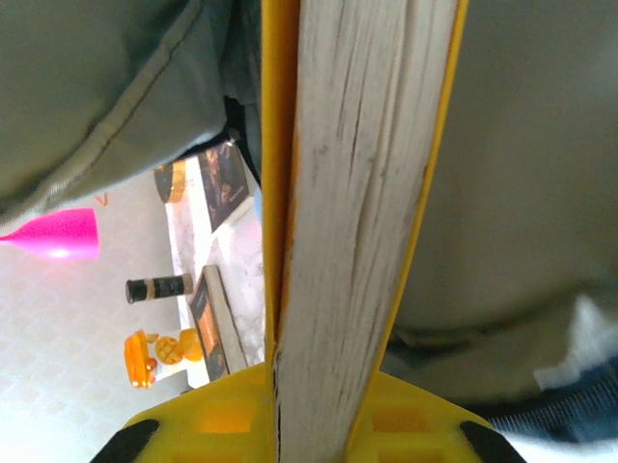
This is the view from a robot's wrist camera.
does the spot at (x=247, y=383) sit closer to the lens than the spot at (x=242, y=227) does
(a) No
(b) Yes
b
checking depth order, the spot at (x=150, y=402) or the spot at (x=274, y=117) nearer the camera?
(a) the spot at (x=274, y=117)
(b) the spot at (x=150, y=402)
a
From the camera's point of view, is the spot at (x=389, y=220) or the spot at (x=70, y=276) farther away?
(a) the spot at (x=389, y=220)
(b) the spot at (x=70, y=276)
b
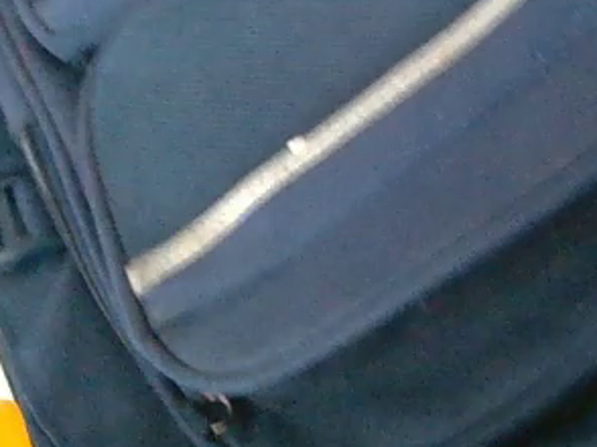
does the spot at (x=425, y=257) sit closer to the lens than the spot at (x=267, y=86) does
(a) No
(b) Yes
b
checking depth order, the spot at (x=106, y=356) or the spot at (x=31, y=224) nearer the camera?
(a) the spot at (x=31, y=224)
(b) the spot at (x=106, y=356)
b
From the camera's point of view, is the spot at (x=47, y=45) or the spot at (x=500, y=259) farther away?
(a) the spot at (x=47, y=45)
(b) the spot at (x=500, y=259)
a
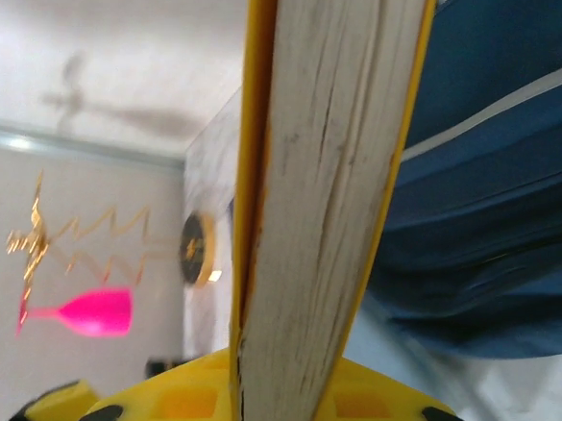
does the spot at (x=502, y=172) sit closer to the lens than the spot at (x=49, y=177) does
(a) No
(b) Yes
b
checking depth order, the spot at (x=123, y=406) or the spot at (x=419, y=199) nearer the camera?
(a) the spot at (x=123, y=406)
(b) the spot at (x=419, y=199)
a
